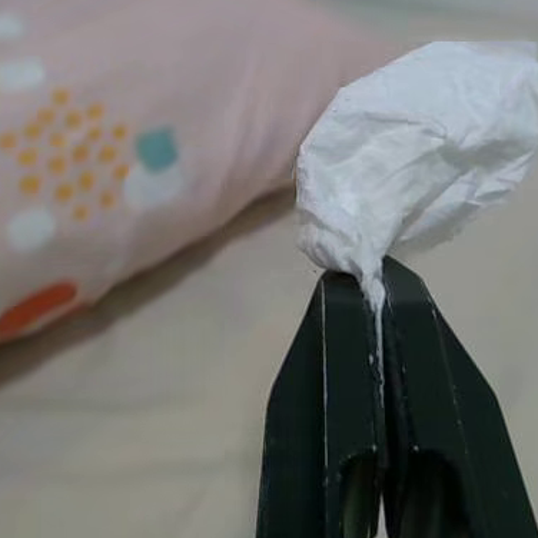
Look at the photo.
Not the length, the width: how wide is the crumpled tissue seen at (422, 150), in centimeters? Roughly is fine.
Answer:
4 centimeters
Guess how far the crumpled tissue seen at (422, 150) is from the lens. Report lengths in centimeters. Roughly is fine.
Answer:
11 centimeters
